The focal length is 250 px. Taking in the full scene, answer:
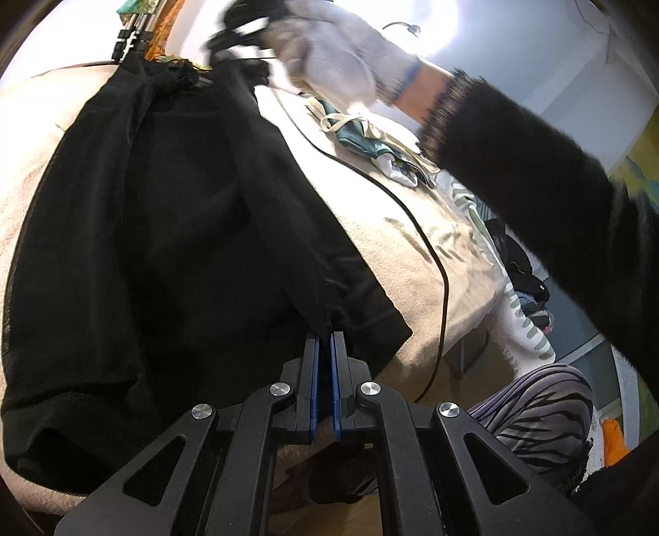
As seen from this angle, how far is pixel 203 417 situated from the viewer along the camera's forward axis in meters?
0.060

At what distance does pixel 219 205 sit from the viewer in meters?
0.150

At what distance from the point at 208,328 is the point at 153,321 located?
2.8 cm

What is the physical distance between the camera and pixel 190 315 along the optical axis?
10.7 cm

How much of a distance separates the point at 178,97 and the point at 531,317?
107.5 centimetres

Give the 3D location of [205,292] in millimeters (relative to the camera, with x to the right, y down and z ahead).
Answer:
(-60, 10, 118)

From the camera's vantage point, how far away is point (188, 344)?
0.099 m

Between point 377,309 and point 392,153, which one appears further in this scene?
point 392,153

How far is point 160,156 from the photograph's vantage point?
0.494ft

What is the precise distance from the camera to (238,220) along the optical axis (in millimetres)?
153

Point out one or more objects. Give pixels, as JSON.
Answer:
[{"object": "black cable", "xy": [415, 222]}, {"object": "black fuzzy sleeve", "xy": [535, 173]}]

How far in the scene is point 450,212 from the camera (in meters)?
0.545

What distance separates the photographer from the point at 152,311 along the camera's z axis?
97 millimetres

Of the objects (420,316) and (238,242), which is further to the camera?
(420,316)

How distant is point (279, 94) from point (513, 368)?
3.268 feet

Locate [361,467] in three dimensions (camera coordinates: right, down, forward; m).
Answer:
(0.059, 0.317, 0.318)

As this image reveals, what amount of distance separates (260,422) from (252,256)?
0.328 feet

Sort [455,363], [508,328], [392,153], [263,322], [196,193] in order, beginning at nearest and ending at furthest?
[263,322], [196,193], [392,153], [508,328], [455,363]
